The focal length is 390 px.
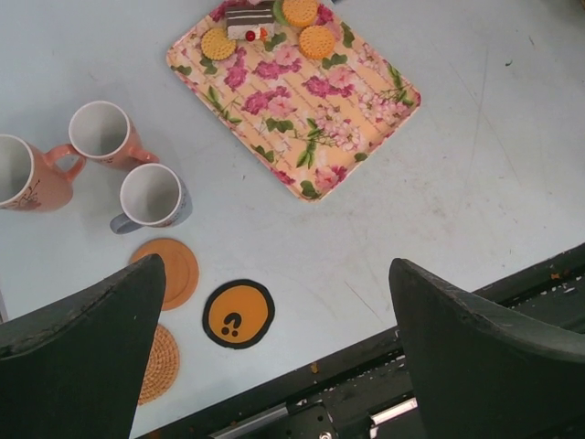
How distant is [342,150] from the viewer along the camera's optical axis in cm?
51.6

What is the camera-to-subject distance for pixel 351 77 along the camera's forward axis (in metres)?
0.533

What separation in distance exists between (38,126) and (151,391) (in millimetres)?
388

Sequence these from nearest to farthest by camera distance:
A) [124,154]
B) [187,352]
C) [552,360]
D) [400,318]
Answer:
[552,360]
[400,318]
[124,154]
[187,352]

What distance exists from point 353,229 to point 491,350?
425mm

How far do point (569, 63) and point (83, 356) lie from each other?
0.661m

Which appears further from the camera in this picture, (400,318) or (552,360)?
(400,318)

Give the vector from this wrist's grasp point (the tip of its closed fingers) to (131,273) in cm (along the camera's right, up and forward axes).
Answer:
(-4.2, 0.2, -3.0)

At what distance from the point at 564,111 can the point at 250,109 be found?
1.363 ft

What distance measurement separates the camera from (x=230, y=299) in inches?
19.19

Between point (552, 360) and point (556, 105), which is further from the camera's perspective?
point (556, 105)

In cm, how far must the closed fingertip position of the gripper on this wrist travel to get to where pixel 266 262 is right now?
35.0

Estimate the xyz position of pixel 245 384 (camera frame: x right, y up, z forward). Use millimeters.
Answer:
(-57, -199, 471)

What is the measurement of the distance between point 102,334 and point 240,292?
397mm

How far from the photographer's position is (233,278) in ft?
1.617

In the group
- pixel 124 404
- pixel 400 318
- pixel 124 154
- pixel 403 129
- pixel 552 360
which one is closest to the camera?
pixel 552 360

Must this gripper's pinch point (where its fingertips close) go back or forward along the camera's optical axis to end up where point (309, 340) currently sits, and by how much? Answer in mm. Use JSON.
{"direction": "forward", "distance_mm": 330}

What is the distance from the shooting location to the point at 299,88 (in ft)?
1.738

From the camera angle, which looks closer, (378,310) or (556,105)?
(378,310)

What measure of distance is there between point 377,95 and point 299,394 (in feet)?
1.297

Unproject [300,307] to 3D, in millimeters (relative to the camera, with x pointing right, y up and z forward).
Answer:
(9, -109, 486)

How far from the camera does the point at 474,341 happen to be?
0.085m

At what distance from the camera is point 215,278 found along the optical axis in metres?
0.493

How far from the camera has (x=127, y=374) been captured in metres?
0.113

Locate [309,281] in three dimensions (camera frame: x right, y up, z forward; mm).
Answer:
(21, -77, 492)

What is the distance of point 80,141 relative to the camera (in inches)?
17.39

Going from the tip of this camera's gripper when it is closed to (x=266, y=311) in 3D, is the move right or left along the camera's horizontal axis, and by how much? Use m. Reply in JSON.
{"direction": "left", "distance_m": 0.025}
